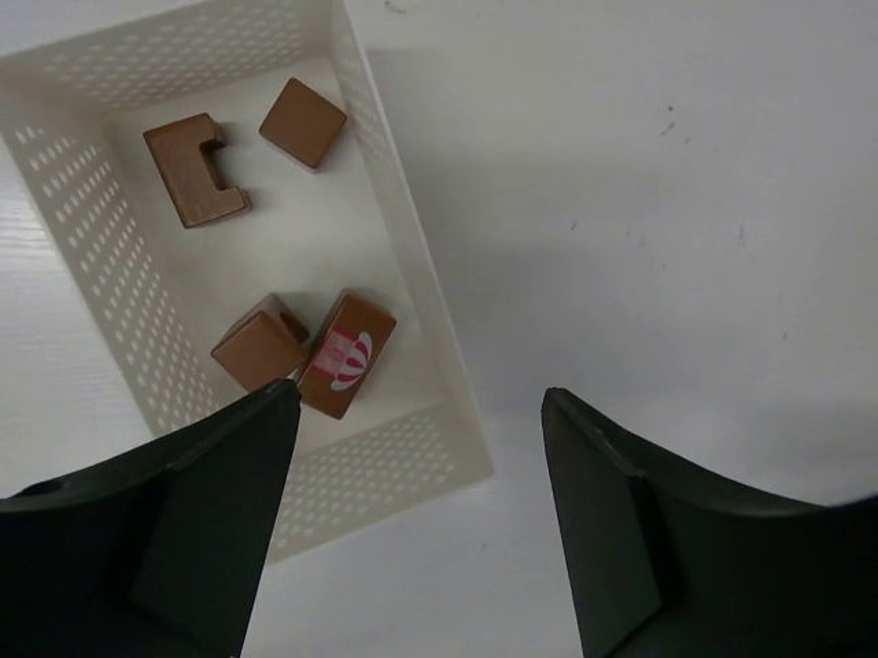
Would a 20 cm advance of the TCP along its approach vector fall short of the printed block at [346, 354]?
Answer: No
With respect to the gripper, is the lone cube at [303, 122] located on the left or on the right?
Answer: For the lone cube at [303, 122], it's left.
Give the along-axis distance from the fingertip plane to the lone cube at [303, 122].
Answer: Roughly 15.0 cm.
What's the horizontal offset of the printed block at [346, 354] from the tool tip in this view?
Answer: From here, 4.1 cm to the left.
